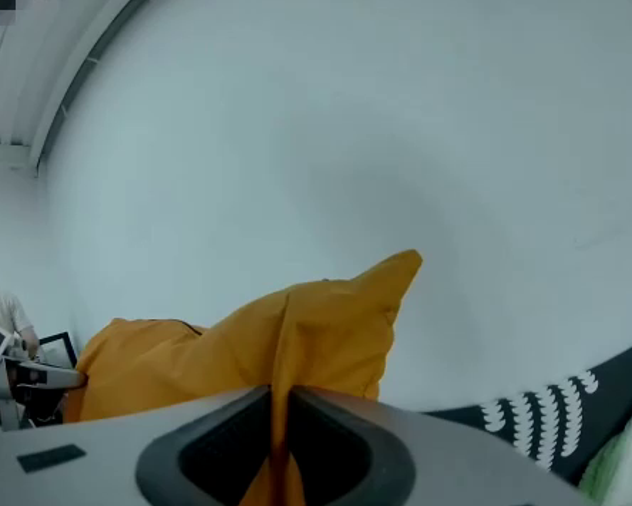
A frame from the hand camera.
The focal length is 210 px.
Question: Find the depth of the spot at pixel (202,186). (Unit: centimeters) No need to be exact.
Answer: 52 centimeters

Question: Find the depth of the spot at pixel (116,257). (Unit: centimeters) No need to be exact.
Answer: 66 centimeters

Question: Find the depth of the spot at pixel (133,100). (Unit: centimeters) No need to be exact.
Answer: 61 centimeters

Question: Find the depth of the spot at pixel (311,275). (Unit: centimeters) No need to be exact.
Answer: 45 centimeters

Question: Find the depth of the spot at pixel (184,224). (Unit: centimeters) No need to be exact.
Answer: 54 centimeters

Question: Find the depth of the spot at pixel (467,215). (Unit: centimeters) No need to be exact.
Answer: 36 centimeters

